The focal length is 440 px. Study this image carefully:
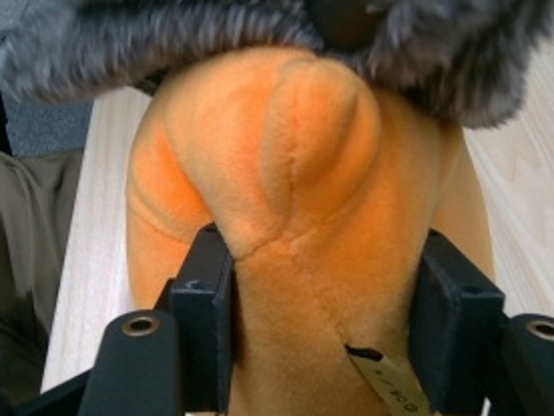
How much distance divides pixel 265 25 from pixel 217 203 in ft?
0.115

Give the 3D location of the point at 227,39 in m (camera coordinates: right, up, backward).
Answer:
(-0.008, 0.029, -0.075)

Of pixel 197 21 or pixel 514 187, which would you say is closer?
pixel 197 21

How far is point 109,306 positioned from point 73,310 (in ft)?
0.049

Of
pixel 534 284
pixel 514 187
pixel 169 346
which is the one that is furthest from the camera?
pixel 514 187

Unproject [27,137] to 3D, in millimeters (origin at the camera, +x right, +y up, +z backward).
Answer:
(-620, 174, -1077)

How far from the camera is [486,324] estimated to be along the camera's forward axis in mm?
71

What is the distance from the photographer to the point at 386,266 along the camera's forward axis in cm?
8.0

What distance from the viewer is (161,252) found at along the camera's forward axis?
0.094 meters

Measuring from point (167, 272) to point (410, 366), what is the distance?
5.4 cm

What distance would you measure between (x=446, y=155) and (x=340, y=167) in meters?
0.033

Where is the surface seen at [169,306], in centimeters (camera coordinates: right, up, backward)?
(-1.9, -1.8, -7.7)

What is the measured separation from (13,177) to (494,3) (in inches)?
12.58

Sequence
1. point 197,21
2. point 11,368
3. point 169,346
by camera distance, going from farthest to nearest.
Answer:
point 11,368 → point 197,21 → point 169,346

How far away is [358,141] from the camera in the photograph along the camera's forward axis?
0.073 meters

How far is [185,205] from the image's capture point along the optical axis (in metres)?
0.089

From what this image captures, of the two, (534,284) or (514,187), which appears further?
(514,187)

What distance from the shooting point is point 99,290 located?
19.0cm

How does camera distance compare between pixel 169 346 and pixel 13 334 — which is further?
pixel 13 334

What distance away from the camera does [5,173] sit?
11.90 inches

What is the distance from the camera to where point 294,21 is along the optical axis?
0.275 ft

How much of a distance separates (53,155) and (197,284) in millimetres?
323

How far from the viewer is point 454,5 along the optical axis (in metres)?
0.070
